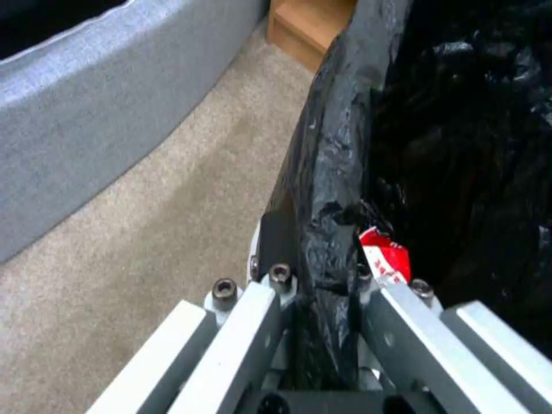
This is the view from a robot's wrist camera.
The camera's distance to the surface at column 111, row 54 comes out to 365 mm.
Depth-wise, the surface at column 155, row 221 exceeds the surface at column 36, row 130 by 128 mm.
The camera is separated from the surface at column 61, row 23 by 340 mm.
In camera coordinates, the surface at column 196, row 61 has a depth of 517 mm.
Along the optical axis, the surface at column 111, row 192 is offset behind the surface at column 62, row 191 by 63 mm.
